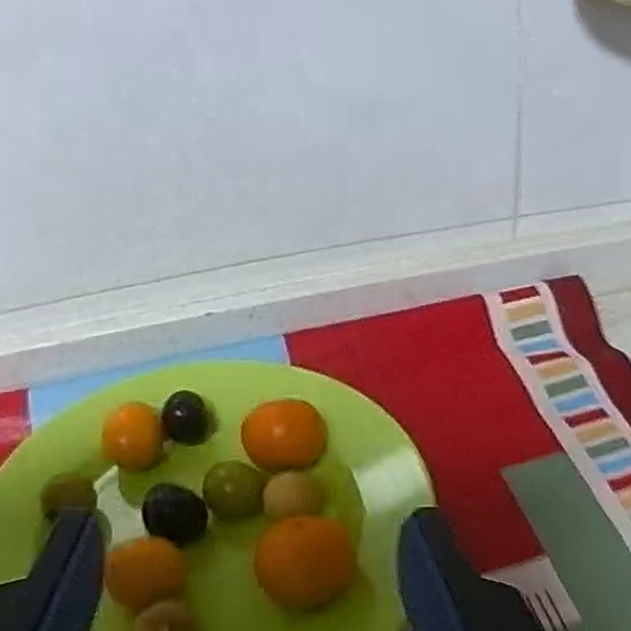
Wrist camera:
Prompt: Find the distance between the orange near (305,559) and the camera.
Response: 260 millimeters.

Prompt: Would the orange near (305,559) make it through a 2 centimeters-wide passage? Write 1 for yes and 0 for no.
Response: 0

